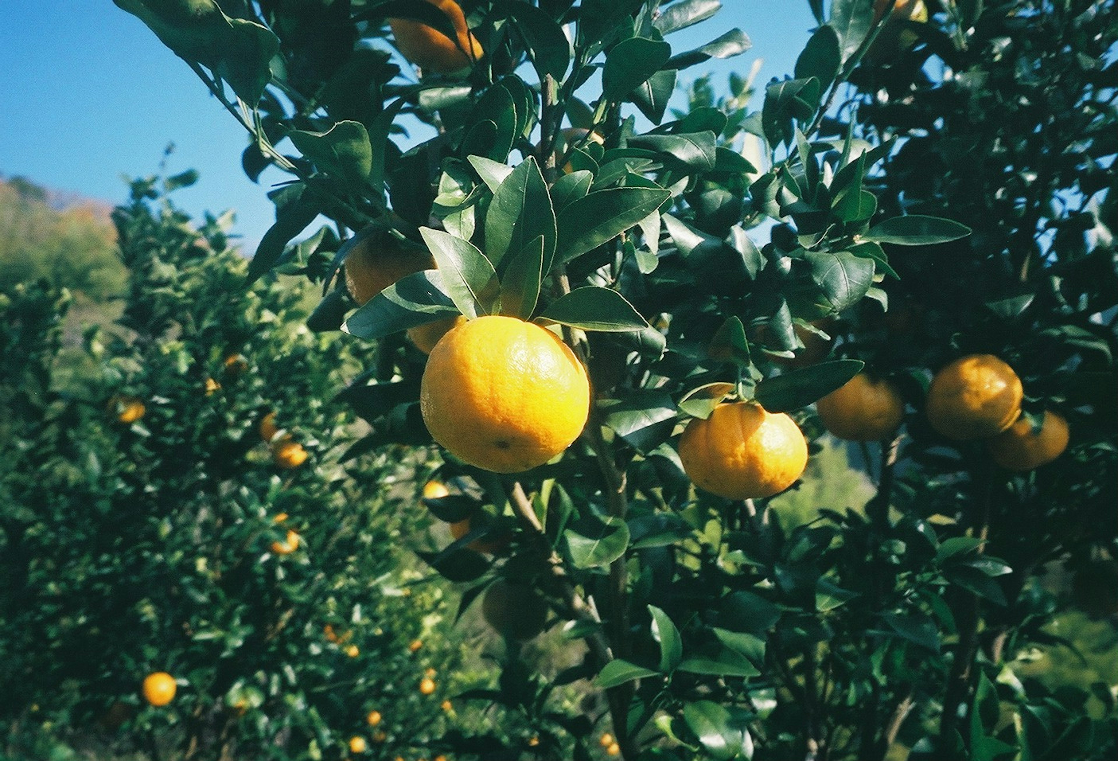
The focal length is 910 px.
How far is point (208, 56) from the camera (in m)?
0.417
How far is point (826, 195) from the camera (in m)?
0.522
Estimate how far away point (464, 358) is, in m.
0.387
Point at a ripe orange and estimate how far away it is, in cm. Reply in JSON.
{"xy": [504, 394], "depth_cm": 38.9}
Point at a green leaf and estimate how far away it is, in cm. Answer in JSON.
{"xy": [403, 307], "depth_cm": 39.7}
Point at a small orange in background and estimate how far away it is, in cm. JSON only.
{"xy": [744, 451], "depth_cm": 49.5}
